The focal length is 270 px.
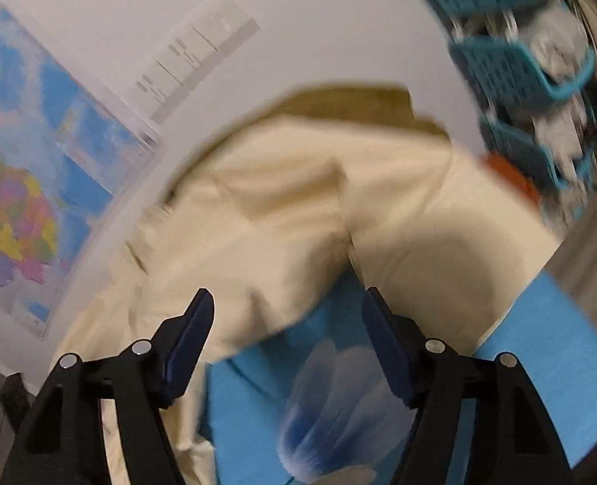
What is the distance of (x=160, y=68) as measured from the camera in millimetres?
369

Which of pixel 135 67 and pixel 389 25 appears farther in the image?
pixel 389 25

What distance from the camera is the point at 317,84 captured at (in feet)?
1.55

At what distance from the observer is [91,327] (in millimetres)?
454

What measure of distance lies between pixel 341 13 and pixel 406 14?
161 mm

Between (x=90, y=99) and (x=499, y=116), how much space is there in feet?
2.97

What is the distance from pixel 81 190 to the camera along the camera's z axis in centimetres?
44.9

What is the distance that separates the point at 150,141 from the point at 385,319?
1.723ft

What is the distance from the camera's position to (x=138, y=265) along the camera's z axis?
19.25 inches

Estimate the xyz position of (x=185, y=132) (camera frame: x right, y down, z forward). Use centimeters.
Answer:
(-21.6, -20.8, 46.0)

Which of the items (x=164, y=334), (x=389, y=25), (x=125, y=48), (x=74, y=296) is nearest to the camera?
(x=164, y=334)

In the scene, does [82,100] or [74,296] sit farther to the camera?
[74,296]

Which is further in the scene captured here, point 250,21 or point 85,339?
point 85,339

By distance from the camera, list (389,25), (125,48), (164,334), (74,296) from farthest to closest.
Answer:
(74,296), (389,25), (125,48), (164,334)

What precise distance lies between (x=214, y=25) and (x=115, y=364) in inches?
20.22

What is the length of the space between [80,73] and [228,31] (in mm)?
300

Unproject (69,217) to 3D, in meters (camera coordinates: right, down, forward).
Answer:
(-0.530, -0.047, 0.471)

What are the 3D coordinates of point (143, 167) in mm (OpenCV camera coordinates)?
(-312, -147, 473)

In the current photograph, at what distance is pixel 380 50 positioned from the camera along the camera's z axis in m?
0.45

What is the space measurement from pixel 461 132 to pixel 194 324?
2.661 ft

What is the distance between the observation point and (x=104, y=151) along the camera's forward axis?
0.42m

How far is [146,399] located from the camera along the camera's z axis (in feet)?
0.17

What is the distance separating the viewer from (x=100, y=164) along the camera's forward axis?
435 millimetres
